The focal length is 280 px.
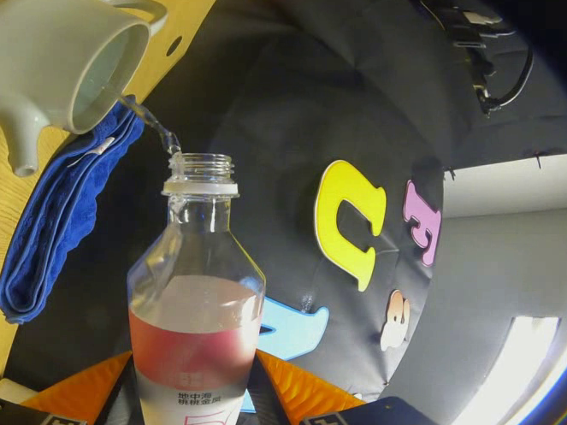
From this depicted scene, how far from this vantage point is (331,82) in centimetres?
67.4

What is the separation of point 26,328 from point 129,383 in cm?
43.5

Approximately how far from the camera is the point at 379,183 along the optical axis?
32.45 inches

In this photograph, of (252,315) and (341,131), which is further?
(341,131)

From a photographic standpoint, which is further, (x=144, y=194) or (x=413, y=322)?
(x=413, y=322)

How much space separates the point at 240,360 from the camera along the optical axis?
0.098 m

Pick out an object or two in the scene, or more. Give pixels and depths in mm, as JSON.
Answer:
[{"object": "slippery bottle", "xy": [195, 304], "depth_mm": 87}, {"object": "fragile teapot", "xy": [44, 65], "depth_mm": 40}]

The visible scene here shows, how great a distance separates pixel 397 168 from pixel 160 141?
73.3 cm

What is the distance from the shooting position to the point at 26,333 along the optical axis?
271 millimetres

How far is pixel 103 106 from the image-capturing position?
0.285ft

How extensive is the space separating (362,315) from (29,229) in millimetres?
833

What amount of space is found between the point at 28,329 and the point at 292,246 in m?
0.577

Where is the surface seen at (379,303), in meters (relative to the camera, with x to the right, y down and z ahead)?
(0.341, 0.320, 0.837)

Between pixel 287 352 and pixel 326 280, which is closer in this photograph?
pixel 287 352

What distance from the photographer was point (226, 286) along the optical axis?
0.095 metres

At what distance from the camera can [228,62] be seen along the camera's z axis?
0.512 meters

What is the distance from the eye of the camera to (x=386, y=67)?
0.728m

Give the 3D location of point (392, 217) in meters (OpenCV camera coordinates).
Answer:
(0.375, 0.012, 0.877)
